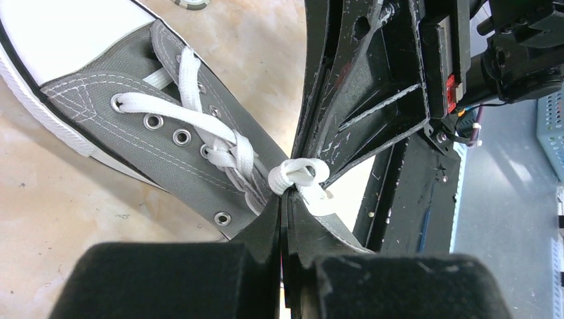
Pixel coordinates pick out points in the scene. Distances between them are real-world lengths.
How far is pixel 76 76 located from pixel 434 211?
0.37 meters

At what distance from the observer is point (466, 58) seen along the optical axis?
0.14 m

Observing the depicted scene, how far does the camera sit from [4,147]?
144mm

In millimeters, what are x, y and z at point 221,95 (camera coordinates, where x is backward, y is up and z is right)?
(-176, 39, -40)

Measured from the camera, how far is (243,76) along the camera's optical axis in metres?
0.23

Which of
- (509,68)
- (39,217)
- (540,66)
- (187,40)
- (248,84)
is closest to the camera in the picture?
(39,217)

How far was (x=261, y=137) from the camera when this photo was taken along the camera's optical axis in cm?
18.7

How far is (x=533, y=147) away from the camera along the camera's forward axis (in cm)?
61.1

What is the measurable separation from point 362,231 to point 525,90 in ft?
0.78

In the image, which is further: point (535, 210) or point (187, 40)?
point (535, 210)

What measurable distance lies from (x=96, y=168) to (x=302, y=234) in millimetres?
140

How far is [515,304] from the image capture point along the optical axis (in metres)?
0.43

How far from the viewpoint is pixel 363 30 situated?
0.403 feet

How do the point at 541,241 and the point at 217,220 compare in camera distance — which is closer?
the point at 217,220

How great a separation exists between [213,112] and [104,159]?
0.204 ft

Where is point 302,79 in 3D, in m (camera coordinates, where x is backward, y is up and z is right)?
(-0.269, 0.075, 0.014)

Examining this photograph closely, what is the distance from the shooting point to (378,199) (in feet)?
1.06

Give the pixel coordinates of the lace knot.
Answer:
(299, 174)
